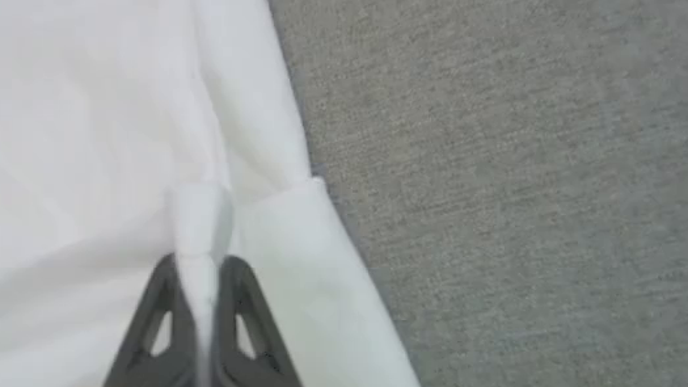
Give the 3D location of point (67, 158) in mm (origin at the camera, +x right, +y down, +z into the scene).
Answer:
(-74, -10, 164)

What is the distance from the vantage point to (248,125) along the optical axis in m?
0.162

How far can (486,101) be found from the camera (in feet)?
0.530

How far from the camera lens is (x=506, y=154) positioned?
0.156 metres

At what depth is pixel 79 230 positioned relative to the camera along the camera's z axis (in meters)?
0.156

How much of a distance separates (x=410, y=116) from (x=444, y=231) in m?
0.031

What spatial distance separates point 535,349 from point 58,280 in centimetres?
10.9

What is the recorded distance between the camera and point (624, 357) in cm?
14.0

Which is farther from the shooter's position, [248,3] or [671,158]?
[248,3]

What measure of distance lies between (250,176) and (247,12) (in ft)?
0.151

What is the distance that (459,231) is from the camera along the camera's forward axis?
0.154 metres

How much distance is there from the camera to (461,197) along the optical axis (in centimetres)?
15.6

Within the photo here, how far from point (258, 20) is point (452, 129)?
0.057m

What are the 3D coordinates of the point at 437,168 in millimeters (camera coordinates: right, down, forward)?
(21, -6, 160)

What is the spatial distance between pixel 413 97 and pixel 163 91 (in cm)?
6.3

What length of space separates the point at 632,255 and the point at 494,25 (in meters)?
0.061

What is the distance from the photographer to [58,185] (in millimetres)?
162

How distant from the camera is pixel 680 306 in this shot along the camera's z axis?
5.54 inches

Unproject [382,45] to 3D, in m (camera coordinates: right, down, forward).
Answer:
(0.009, -0.038, 0.176)
